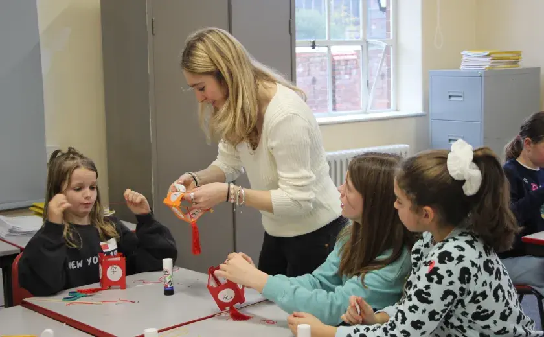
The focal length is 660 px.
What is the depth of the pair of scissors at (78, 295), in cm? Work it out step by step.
Edges: (63, 297), (92, 294)
Physical size across the line of sight ≈ 9.6 cm
Apparent size = √((92 − 63)² + (297 − 294)²) = 29 px
Distance from the camera = focal length × physical size / apparent size = 660 × 9.6 / 29 = 218.5 cm
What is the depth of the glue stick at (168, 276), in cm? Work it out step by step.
Edges: (167, 257), (168, 295)
Physical size across the line of sight ≈ 12.1 cm
Apparent size = √((168 − 167)² + (295 − 257)²) = 38 px
Distance from the camera = focal length × physical size / apparent size = 660 × 12.1 / 38 = 210.2 cm
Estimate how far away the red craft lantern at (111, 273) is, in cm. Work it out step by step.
Edges: (117, 252), (118, 288)
Physical size across the line of sight ≈ 11.9 cm
Apparent size = √((118 − 117)² + (288 − 252)²) = 36 px
Distance from the camera = focal length × physical size / apparent size = 660 × 11.9 / 36 = 218.2 cm
